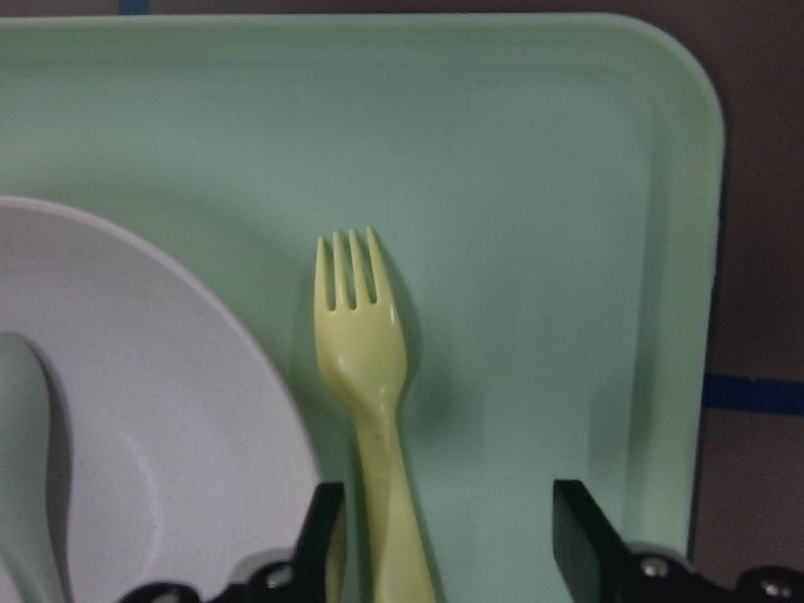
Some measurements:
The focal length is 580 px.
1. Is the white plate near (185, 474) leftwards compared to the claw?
yes
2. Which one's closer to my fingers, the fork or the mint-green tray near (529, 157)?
fork
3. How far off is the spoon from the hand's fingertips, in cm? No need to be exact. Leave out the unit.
13
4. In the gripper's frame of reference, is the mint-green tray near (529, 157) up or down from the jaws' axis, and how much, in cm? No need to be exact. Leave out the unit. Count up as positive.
10
